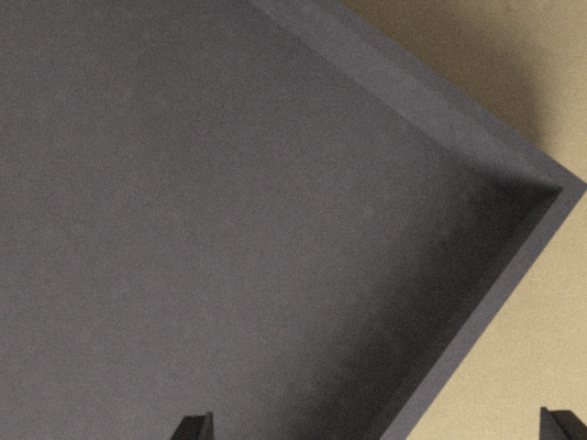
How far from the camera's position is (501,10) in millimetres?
188

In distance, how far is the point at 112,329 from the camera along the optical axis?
16.6 cm

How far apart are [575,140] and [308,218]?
7.2cm

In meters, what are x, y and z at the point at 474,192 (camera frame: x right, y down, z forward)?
(0.045, -0.007, 0.174)

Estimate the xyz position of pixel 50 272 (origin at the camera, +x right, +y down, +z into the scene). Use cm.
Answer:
(-5.7, 1.2, 16.9)

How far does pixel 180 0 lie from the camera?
0.184 m

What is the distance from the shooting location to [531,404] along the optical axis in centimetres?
16.7

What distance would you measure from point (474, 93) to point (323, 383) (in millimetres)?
83

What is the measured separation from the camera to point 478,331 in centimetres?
14.6

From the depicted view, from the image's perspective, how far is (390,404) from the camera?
0.519 ft

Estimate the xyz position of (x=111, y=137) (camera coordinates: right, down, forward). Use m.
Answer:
(-0.045, -0.020, 0.176)

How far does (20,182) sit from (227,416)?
0.075 metres

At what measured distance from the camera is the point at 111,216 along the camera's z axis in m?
0.172

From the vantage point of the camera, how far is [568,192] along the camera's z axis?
0.152 meters

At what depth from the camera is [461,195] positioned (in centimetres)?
17.4
